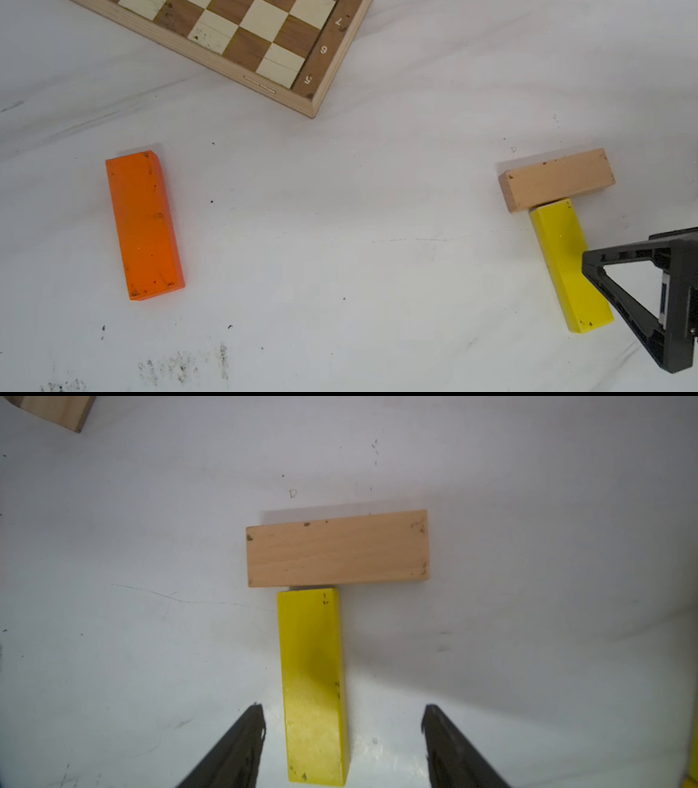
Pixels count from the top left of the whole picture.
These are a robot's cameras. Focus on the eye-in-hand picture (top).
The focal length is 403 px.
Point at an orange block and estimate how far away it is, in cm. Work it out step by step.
Pixel: (143, 226)
Opposite edges: (129, 155), (158, 296)
Size in the image = sqrt((158 - 129)^2 + (296 - 155)^2) = 144 px
Real size: about 9.0 cm
Depth = focal length * real size / size in the image = 403 * 9.0 / 144 = 25.2 cm
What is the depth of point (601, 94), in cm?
35.2
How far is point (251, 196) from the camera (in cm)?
28.7
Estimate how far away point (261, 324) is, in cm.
26.8
